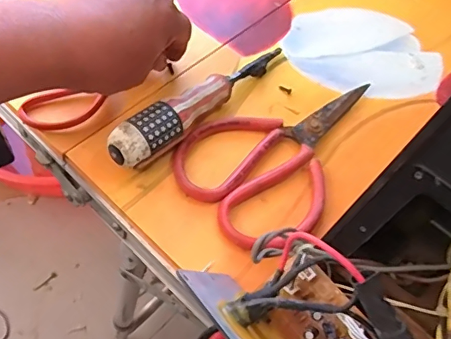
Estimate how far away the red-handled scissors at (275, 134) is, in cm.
37.5
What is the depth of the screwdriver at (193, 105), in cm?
37.9
